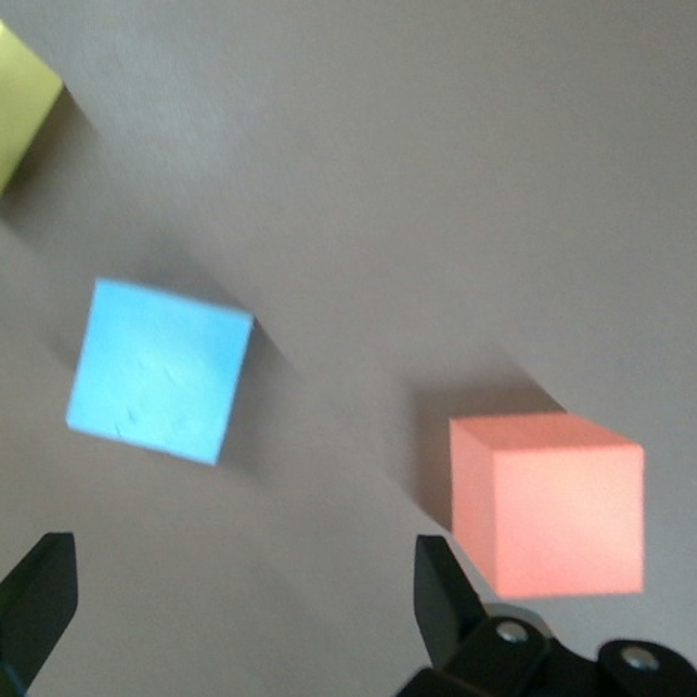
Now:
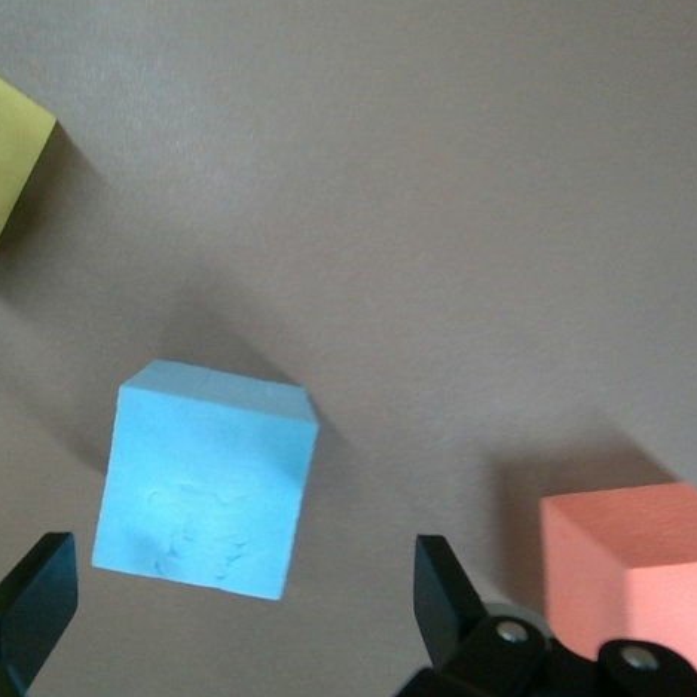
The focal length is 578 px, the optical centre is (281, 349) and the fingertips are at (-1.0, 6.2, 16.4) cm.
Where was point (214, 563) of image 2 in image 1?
[163, 429]
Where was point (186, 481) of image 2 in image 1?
[144, 359]
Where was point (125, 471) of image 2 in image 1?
[95, 347]
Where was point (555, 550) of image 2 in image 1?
[457, 461]
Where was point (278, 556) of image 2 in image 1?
[215, 429]
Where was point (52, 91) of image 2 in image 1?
[61, 59]
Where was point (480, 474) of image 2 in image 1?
[399, 396]
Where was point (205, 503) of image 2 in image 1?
[158, 379]
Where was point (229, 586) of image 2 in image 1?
[174, 449]
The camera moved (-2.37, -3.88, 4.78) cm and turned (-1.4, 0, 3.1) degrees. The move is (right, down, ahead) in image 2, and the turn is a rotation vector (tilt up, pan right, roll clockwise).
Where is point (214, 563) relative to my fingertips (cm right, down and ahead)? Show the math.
In image 1: (163, 429)
Lens distortion: small
With the camera's turn undone = (163, 429) rotated by (1.4, 0, -3.1) degrees = (167, 421)
Disparity in y = 421 - 563 = -142 px
Pixels from centre = 421 - 349 = 72 px
Depth = (focal length * move down - pixels from centre * move ahead) / disparity = (578 * (-3.88) - 72 * 4.78) / (-142) = (-2242.64 - 344.16) / (-142) = -2586.8 / (-142) = 18.2 cm
Right of the camera = (x - centre x) * depth / focal length = (214 - 281) * 18.2 / 578 = -2.1 cm
Down from the camera = (y - centre y) * depth / focal length = (563 - 349) * 18.2 / 578 = 6.7 cm
Offset = (right, down, depth) - fingertips = (-2.1, 6.7, 18.2) - (-1.0, 6.2, 16.4) = (-1.1, 0.5, 1.8) cm
Would the fingertips close on that exact spot? no
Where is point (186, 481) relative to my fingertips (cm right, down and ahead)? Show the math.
In image 1: (144, 359)
Lens distortion: small
With the camera's turn undone = (144, 359) rotated by (1.4, 0, -3.1) degrees = (144, 352)
Disparity in y = 352 - 481 = -129 px
Pixels from centre = 352 - 349 = 3 px
Depth = (focal length * move down - pixels from centre * move ahead) / disparity = (578 * (-3.88) - 3 * 4.78) / (-129) = (-2242.64 - 14.34) / (-129) = -2256.98 / (-129) = 17.5 cm
Right of the camera = (x - centre x) * depth / focal length = (186 - 281) * 17.5 / 578 = -2.9 cm
Down from the camera = (y - centre y) * depth / focal length = (481 - 349) * 17.5 / 578 = 4.0 cm
Offset = (right, down, depth) - fingertips = (-2.9, 4.0, 17.5) - (-1.0, 6.2, 16.4) = (-1.9, -2.2, 1.1) cm
Would the fingertips close on that exact spot? no
